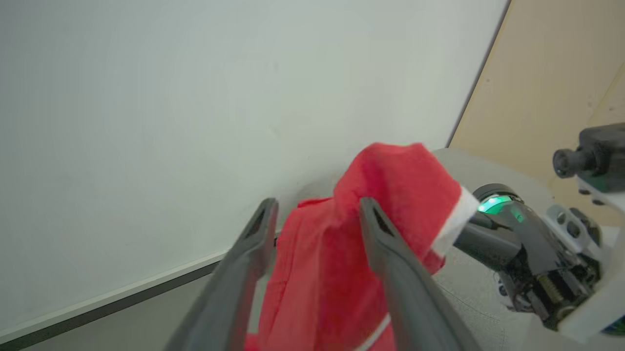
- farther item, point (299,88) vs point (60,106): point (299,88)
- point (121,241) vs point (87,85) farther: point (121,241)
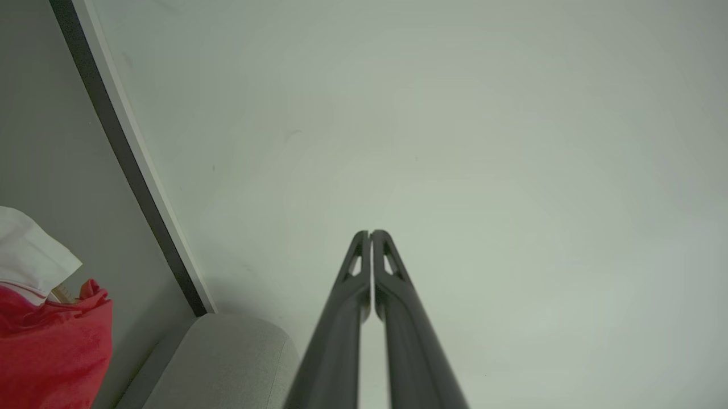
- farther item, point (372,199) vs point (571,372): point (571,372)
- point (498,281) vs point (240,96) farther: point (498,281)
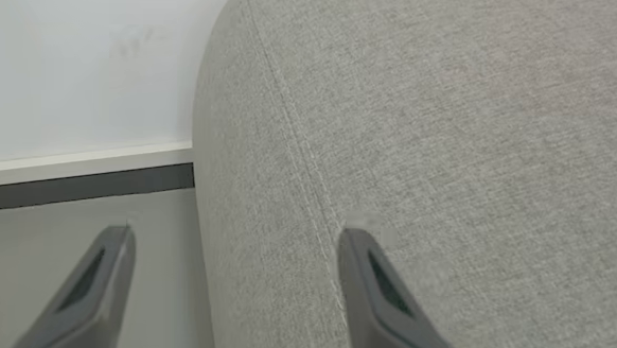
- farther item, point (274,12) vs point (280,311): point (274,12)
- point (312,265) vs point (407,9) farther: point (407,9)
